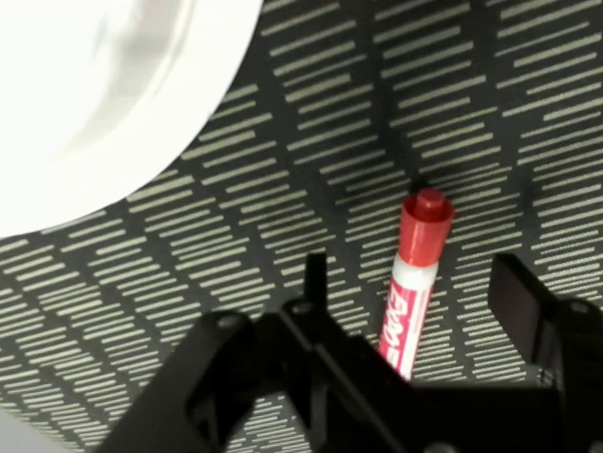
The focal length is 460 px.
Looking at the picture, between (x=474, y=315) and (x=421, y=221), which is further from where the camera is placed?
(x=474, y=315)

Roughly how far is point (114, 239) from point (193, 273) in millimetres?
33

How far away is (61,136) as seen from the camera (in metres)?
0.150

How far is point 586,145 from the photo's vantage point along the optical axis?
0.495 ft

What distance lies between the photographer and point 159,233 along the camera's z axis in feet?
0.593

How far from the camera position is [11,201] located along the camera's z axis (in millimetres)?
168

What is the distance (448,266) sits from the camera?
189 millimetres

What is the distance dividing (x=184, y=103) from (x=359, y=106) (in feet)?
0.175

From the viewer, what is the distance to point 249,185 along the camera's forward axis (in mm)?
164

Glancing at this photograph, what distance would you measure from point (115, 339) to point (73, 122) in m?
0.118

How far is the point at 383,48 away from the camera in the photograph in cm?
13.1

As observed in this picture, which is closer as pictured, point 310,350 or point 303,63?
point 310,350

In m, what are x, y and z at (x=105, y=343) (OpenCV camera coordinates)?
(-0.094, 0.056, 0.227)

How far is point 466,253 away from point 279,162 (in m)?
0.085

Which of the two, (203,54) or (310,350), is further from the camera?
(203,54)

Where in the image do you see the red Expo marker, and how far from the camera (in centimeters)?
(412, 286), 17.3 centimeters

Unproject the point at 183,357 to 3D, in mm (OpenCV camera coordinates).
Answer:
(-26, 29, 103)

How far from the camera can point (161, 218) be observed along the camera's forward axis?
0.575ft
